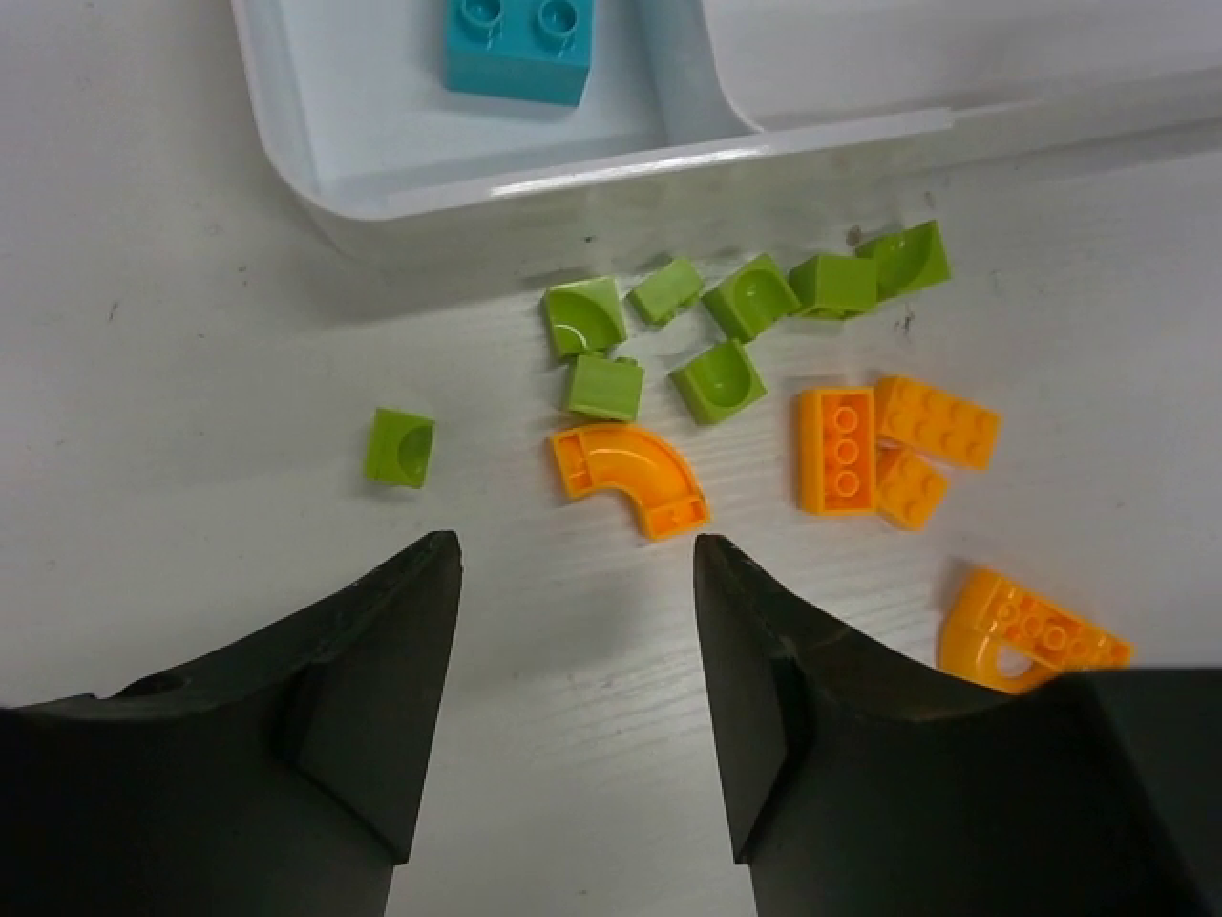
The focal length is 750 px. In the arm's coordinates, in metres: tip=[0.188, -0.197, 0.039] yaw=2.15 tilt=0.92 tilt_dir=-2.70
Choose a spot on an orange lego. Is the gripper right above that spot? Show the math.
Orange lego: pixel (600, 457)
Where the gripper would land: (567, 537)
Offset right in the picture ≈ 0.007 m
Offset up in the picture ≈ 0.019 m
Picture right, in the arm's axes = (cos(yaw), sin(yaw)) = (cos(2.15), sin(2.15)) = (-0.547, 0.837)
Picture up, in the arm's axes = (-sin(yaw), cos(yaw)) = (-0.837, -0.547)
Move = offset right * picture right + offset up * picture up = 0.007 * (-0.547, 0.837) + 0.019 * (-0.837, -0.547) = (-0.020, -0.005) m
Target = tip + move = (0.188, -0.197) + (-0.020, -0.005) = (0.168, -0.202) m
Length of the move = sqrt((-0.020)^2 + (-0.005)^2) = 0.021 m
Lined up (within 0.02 m)? 0.021 >= 0.02, so no
